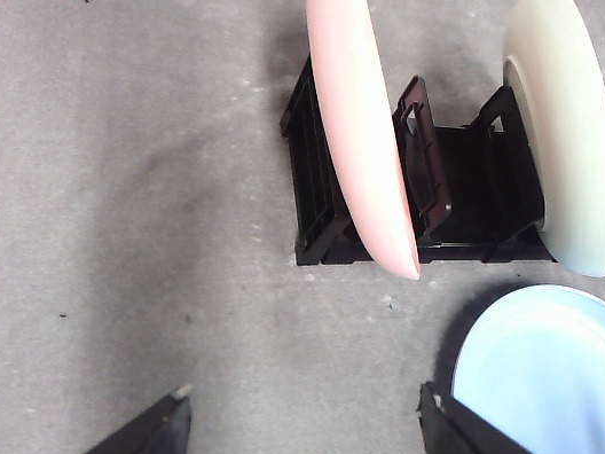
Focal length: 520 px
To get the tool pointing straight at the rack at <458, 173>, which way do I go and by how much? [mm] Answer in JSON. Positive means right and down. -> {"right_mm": 122, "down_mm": -1}
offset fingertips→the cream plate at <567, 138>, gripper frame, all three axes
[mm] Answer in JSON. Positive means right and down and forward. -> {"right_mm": 140, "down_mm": -42, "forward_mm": 186}
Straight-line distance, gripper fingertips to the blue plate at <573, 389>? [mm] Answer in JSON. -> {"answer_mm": 347}
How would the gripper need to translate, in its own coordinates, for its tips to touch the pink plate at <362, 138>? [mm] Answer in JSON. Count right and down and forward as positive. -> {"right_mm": 25, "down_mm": -46, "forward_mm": 143}
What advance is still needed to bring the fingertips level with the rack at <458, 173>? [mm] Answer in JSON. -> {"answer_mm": 319}
